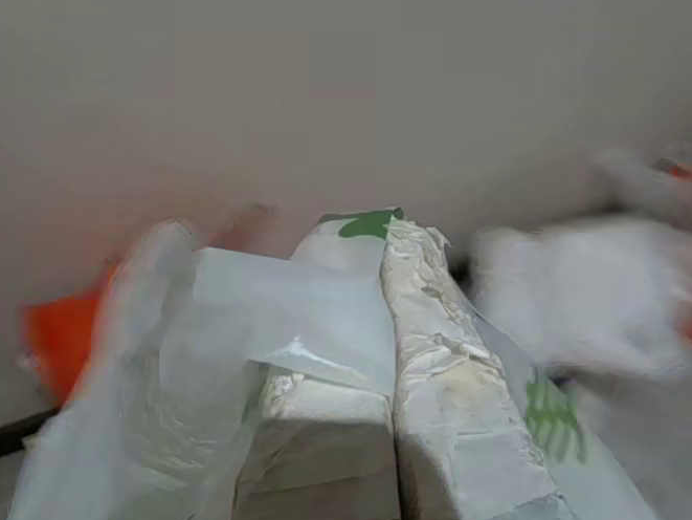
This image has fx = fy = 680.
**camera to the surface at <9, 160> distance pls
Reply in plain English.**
The surface at <9, 160> appears at a camera distance of 0.60 m.

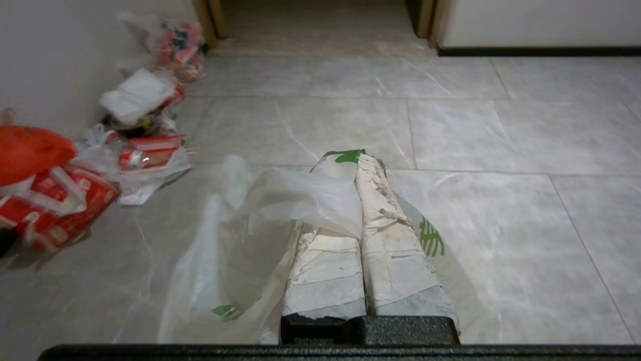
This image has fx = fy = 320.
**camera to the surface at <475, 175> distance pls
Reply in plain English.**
The surface at <475, 175> appears at a camera distance of 1.02 m.

